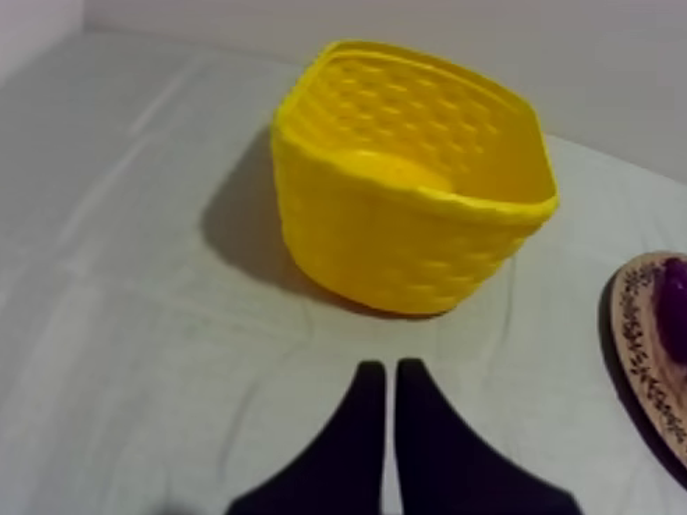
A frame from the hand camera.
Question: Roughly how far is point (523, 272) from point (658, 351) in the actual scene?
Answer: 142 mm

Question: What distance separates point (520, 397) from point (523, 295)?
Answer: 107 mm

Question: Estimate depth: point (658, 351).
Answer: 402 mm

